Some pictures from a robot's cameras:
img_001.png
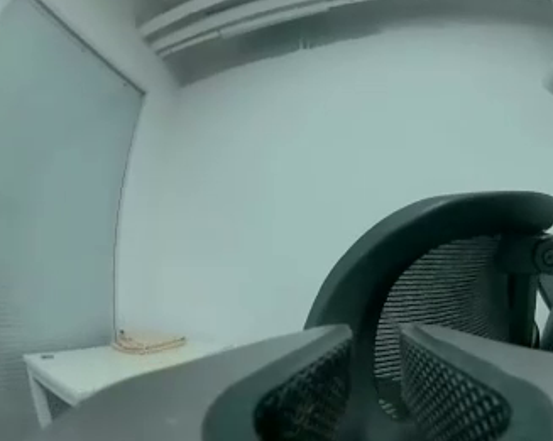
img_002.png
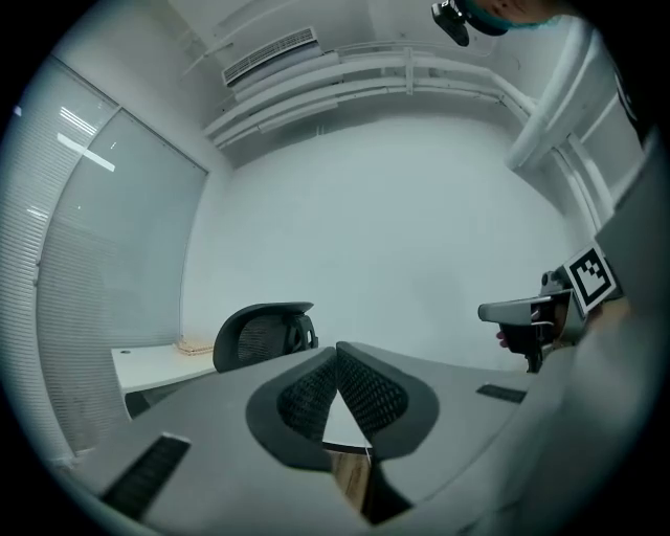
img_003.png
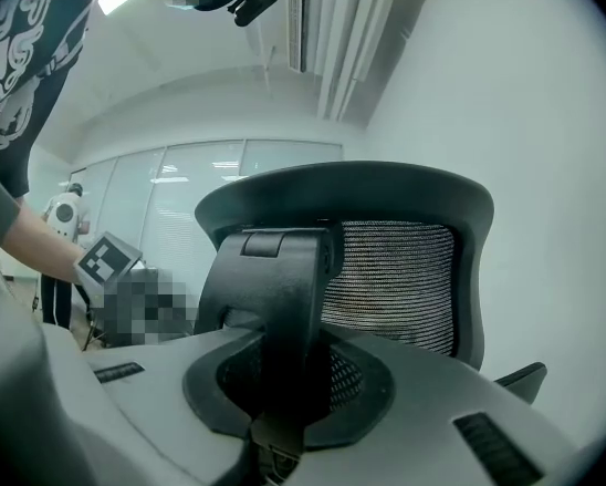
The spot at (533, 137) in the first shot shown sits eighty-five centimetres from the camera.
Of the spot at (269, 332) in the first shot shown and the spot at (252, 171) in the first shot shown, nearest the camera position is the spot at (269, 332) in the first shot shown.
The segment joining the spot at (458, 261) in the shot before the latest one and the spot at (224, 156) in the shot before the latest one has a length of two hundred thirty-five centimetres.
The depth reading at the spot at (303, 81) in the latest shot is one hundred sixty-six centimetres.
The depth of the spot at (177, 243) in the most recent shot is one hundred forty-two centimetres.
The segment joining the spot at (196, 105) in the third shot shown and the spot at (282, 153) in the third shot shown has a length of one hundred fifty centimetres.
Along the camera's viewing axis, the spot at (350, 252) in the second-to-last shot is ninety-four centimetres out.
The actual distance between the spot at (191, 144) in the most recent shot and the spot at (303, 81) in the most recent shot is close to one hundred sixty-six centimetres.
